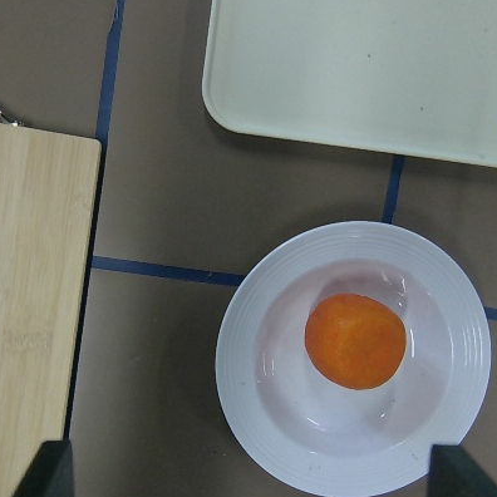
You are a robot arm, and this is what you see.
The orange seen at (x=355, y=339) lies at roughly 41.8 centimeters from the camera.
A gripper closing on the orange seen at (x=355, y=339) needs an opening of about 7.3 centimeters.
